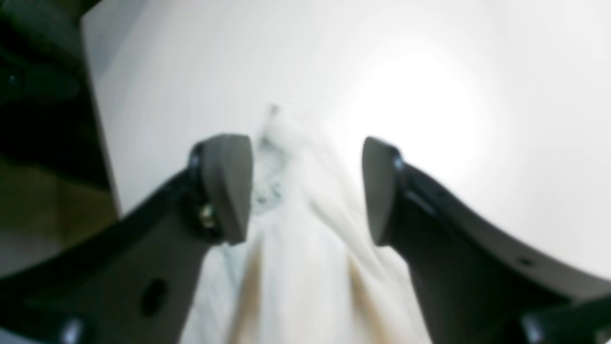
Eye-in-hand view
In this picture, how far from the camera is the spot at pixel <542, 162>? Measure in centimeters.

About 19.6 cm

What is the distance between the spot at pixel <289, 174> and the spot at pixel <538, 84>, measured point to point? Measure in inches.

About 8.5 in

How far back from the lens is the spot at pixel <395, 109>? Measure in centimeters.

About 22.9 cm

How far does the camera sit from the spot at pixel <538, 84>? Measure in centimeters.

About 20.8 cm

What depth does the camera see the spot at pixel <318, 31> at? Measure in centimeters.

About 26.8 cm

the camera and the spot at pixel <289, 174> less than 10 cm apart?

Nope

